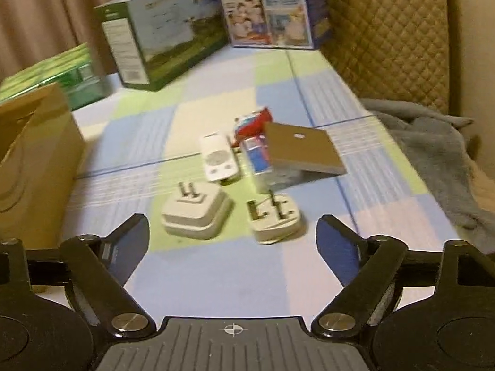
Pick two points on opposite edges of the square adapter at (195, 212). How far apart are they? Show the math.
Real size ≈ 6.5 cm
Endpoints: (190, 238), (203, 181)
Apparent size = √((203 - 190)² + (238 - 181)²) = 58 px
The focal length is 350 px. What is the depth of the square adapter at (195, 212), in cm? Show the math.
Distance = focal length · real size / apparent size = 350 · 6.5 / 58 = 39.2 cm
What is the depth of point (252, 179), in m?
0.426
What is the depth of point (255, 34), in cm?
78.9
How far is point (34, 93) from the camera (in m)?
0.536
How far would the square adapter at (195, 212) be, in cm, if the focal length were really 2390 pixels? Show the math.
Distance = focal length · real size / apparent size = 2390 · 6.5 / 58 = 267.8 cm
